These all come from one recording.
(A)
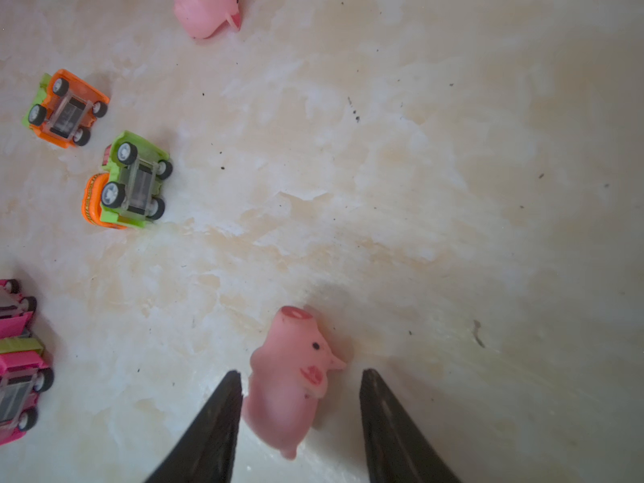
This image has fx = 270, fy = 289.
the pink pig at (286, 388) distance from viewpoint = 0.094 m.
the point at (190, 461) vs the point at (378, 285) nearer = The point at (190, 461).
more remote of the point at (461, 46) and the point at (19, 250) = The point at (19, 250).
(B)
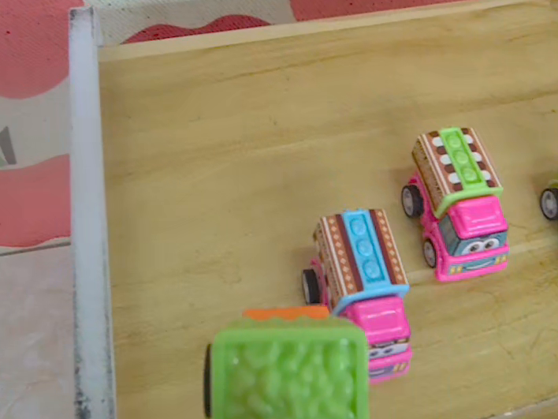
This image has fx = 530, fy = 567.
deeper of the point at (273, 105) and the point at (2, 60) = The point at (2, 60).
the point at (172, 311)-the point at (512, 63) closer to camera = The point at (172, 311).
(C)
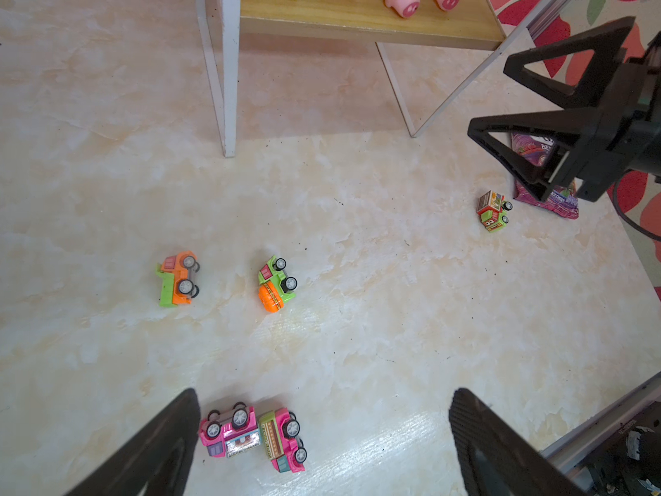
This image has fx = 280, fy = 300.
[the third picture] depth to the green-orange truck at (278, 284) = 0.290 m.
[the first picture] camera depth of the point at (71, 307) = 0.163 m.
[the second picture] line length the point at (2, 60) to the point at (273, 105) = 0.249 m.
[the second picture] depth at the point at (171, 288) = 0.207 m.
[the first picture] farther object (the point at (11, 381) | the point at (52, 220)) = The point at (52, 220).
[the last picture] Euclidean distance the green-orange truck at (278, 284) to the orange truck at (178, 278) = 0.093 m.
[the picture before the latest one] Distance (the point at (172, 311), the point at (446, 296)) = 0.105 m.
